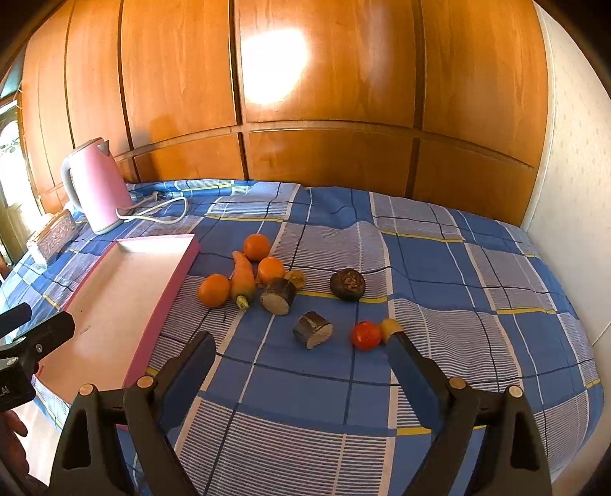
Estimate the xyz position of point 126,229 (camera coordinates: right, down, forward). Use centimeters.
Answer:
(-41.5, -8.7, 44.2)

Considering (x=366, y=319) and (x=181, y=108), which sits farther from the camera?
(x=181, y=108)

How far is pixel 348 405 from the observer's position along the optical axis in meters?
0.176

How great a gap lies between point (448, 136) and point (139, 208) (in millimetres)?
790

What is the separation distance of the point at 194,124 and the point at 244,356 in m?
0.542

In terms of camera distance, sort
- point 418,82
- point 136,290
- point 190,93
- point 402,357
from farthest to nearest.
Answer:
1. point 190,93
2. point 418,82
3. point 136,290
4. point 402,357

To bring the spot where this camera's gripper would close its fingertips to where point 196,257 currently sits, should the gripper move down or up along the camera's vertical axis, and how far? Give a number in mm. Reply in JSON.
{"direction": "up", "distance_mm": 50}

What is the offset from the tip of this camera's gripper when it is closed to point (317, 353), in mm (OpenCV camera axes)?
(16, 50, 93)

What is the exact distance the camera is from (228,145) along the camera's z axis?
0.492 m

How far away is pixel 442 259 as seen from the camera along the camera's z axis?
32.7cm

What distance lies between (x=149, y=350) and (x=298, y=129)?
48.5 centimetres

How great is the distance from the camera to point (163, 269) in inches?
12.65

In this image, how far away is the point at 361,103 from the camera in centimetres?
38.5

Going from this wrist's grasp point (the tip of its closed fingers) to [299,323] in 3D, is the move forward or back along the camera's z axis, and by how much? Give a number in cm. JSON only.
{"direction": "forward", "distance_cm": 9.5}

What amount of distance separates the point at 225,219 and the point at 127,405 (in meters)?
0.418

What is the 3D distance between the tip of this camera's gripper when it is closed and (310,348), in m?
0.107

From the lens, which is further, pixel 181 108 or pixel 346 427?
pixel 181 108

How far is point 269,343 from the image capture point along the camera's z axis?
0.232 m

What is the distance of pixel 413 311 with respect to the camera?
244 mm

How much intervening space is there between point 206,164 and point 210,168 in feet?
0.052

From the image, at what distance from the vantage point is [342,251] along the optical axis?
0.350 metres

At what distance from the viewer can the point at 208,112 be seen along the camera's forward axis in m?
0.438

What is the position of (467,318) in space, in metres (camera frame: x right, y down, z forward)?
(0.211, 0.067, 0.238)

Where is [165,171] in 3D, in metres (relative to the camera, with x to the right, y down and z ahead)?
(-0.384, -0.271, 0.549)

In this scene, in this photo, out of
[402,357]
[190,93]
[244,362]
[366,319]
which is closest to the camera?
[402,357]

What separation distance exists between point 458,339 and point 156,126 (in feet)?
2.548

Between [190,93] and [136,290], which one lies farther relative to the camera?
[190,93]
